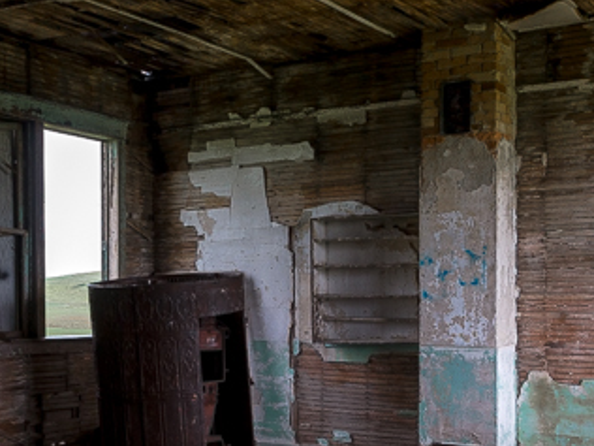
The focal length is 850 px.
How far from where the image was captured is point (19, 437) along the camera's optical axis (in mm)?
6265

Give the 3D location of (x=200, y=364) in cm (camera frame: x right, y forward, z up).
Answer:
(-66, 572, -97)

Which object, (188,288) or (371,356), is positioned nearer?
(188,288)

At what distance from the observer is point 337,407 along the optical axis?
6.86 m

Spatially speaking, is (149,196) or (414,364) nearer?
(414,364)

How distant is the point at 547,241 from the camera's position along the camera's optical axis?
6254mm

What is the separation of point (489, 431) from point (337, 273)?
5.85 ft

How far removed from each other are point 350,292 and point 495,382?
1.46 m

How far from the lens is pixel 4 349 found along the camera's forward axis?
20.4 feet

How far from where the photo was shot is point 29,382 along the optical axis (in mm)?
6388

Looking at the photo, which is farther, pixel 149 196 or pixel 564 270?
pixel 149 196

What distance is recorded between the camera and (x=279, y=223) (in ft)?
23.5

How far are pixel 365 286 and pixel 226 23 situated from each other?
2302 mm

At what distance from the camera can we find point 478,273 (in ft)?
19.6

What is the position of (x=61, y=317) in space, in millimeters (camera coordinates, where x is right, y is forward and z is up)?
(-2019, 7057, -802)

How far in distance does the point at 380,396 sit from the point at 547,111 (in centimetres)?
245

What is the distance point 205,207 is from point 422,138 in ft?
7.16

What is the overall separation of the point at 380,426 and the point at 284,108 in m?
2.73

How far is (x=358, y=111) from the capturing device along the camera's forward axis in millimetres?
6952

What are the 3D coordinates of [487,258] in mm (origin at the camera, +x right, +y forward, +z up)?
(1288, 5942, -251)

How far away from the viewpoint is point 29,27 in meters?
6.17
